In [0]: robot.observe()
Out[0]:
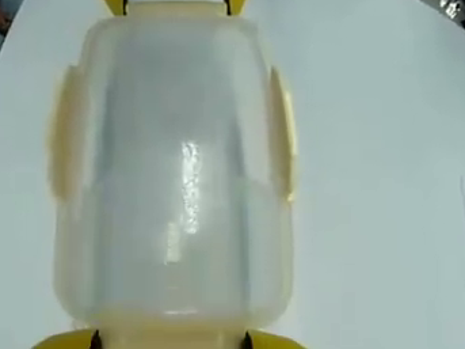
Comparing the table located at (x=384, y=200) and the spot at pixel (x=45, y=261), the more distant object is the table located at (x=384, y=200).
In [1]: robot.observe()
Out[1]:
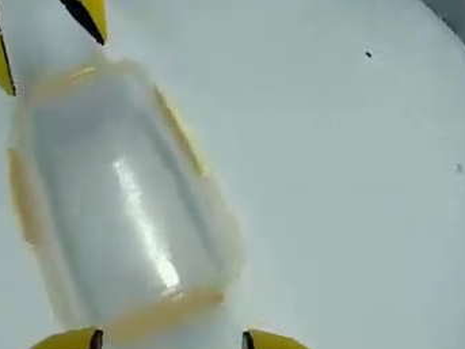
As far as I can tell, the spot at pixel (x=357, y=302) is 21.8 cm from the camera.
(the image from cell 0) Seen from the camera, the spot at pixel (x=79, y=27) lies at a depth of 25.0 cm.
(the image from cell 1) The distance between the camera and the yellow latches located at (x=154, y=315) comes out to 18.5 cm.
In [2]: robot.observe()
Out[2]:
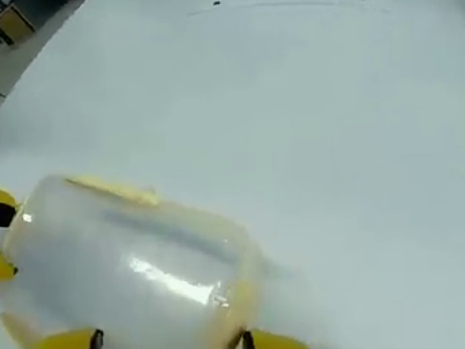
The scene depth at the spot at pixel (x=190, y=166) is 24.3 cm.
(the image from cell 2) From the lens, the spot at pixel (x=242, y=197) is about 21.6 cm away.
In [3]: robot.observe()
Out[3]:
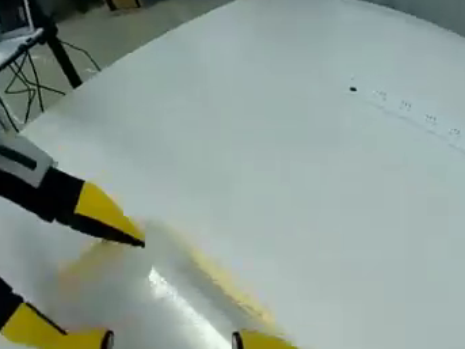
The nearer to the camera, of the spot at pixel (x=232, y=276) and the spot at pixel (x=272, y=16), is the spot at pixel (x=232, y=276).
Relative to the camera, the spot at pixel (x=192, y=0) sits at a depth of 366.8 cm.
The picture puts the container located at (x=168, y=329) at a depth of 20.2 cm.
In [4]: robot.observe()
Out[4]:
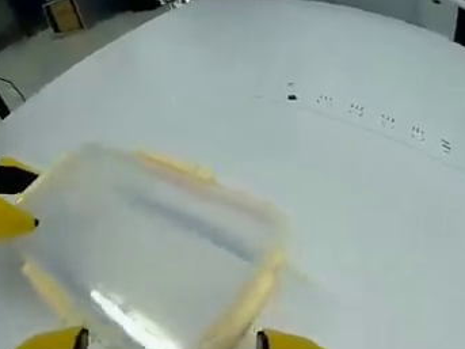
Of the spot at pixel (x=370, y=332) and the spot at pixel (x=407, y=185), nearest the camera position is the spot at pixel (x=370, y=332).
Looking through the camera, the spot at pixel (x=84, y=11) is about 348.7 cm away.
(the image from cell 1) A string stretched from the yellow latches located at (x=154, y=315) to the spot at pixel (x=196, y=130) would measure 16.3 cm.
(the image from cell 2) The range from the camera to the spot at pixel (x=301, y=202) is 20.2 cm.
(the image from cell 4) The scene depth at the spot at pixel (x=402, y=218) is 22.5 cm.
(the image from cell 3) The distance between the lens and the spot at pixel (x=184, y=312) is 21.1 cm.
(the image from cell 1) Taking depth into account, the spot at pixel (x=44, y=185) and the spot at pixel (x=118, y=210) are 7.6 cm apart.
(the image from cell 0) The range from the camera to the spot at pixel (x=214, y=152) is 17.9 cm.
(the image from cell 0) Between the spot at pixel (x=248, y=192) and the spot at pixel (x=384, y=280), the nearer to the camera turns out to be the spot at pixel (x=248, y=192).
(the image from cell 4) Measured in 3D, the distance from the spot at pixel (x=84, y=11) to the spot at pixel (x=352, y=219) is 475.5 cm.
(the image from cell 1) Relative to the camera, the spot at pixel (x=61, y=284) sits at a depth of 18.0 cm.
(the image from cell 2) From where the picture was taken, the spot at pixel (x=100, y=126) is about 30.8 cm away.
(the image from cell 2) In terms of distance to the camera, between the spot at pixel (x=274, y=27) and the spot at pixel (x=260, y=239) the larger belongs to the spot at pixel (x=274, y=27).
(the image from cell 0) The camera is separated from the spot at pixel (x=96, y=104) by 17.5 cm.
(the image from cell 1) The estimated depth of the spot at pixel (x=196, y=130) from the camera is 26.0 cm.
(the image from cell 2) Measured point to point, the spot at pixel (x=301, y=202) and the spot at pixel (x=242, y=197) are 4.5 cm apart.
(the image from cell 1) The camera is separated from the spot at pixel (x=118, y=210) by 21.4 cm.
